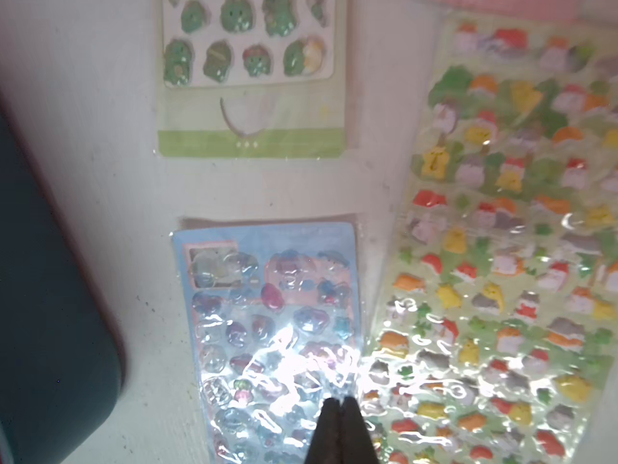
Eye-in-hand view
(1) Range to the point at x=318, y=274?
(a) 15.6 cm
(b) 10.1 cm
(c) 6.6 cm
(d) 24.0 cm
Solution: a
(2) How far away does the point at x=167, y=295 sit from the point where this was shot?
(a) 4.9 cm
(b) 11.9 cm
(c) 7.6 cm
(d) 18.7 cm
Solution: d
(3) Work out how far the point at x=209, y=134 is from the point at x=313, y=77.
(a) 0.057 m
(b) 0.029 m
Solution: a
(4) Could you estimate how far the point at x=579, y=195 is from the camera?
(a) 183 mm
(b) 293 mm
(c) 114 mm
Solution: c
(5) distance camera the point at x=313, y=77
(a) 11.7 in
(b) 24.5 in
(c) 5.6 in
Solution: c
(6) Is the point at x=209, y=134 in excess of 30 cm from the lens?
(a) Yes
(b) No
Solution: b
